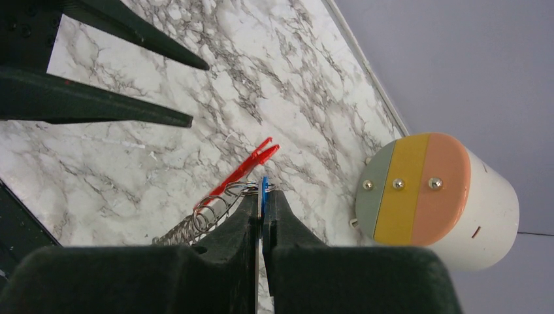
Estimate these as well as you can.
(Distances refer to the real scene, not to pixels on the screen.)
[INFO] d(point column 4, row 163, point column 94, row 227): 0.144 meters
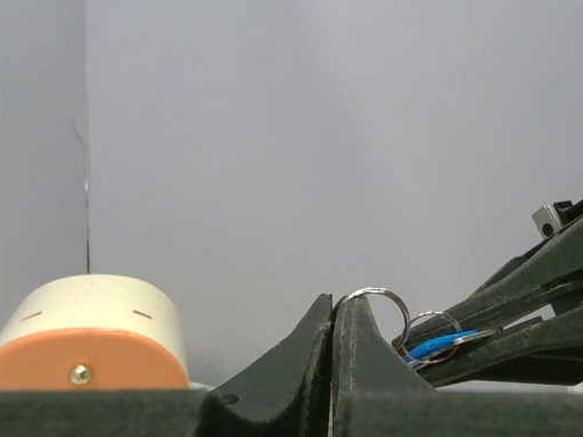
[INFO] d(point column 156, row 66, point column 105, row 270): 0.379 meters
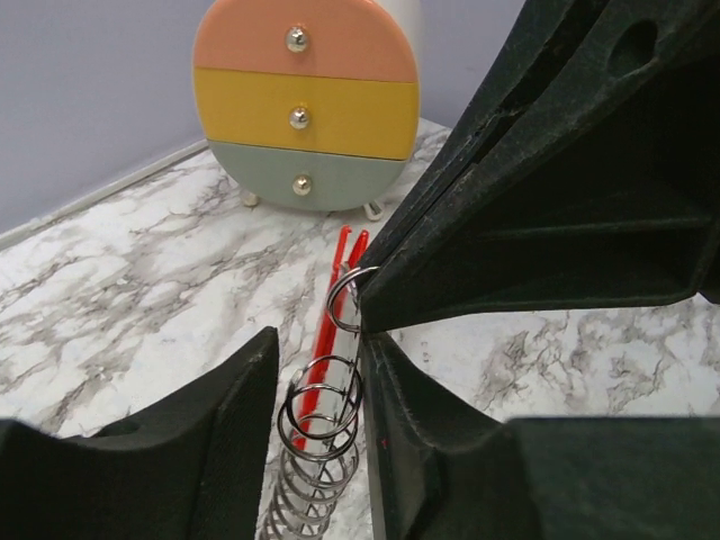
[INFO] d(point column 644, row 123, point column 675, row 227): 0.024 meters
